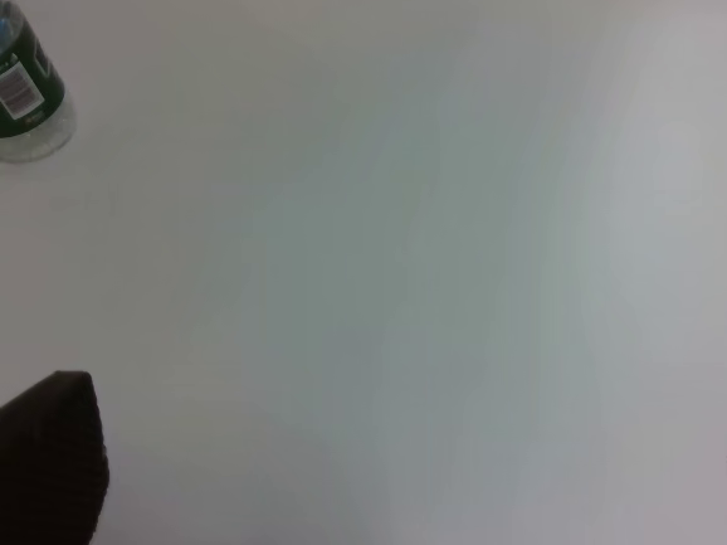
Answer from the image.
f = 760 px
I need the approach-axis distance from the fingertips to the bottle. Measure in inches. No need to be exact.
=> 14
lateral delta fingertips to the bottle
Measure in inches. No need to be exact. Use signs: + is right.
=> -9
